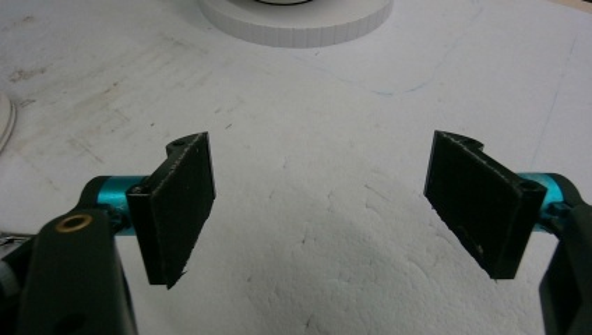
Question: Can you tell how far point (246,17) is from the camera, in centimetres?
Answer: Roughly 21.8 centimetres.

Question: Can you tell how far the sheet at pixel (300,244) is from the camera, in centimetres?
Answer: Roughly 13.2 centimetres.

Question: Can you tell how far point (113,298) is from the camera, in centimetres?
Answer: Roughly 4.8 centimetres.

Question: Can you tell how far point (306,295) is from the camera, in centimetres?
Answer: Roughly 12.0 centimetres.

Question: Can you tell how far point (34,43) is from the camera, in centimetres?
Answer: Roughly 22.0 centimetres.

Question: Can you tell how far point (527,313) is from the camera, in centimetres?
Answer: Roughly 11.5 centimetres.

